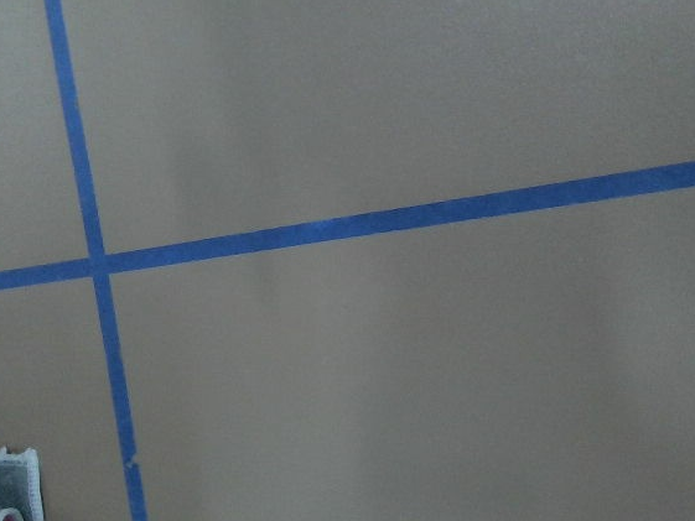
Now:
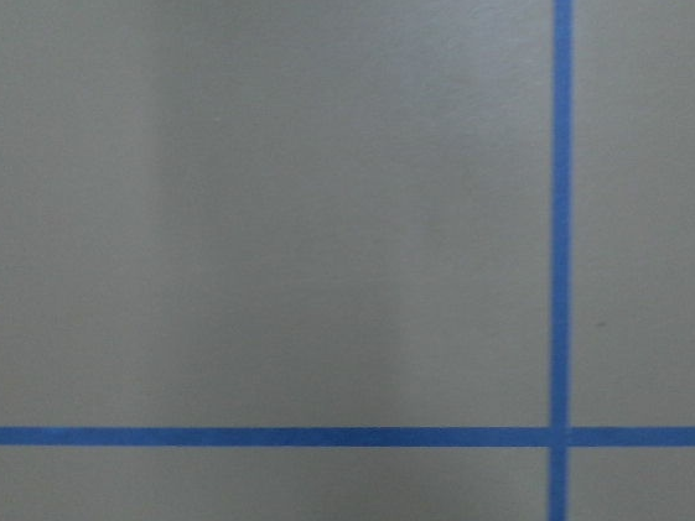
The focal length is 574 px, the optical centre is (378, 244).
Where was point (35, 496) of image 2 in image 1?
[409, 291]
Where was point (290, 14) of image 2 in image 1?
out of view
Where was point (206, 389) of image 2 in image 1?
[596, 126]
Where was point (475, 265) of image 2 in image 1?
out of view
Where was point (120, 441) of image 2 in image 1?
[498, 210]
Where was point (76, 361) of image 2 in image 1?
[426, 126]
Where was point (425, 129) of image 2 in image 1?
out of view
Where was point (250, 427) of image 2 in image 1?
[666, 163]
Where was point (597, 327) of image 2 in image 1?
out of view
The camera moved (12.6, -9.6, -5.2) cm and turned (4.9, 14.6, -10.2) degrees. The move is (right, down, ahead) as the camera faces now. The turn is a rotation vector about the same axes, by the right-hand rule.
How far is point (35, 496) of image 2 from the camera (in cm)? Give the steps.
In image 1: (409, 291)
Lens distortion: small
With the camera's turn undone = (409, 291) rotated by (-4.9, -14.6, 10.2) degrees = (248, 334)
Shift in x = 248 - 35 = 213 px
Pixels from centre = 248 - 378 = -130 px
Depth = (focal length * move right - pixels from centre * move ahead) / shift = (574 * 12.6 - (-130) * (-5.2)) / 213 = (7232.4 - 676) / 213 = 6556.4 / 213 = 30.8 cm
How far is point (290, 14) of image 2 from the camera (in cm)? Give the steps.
In image 1: out of view, so can't triangulate
Depth ~ 31.8 cm
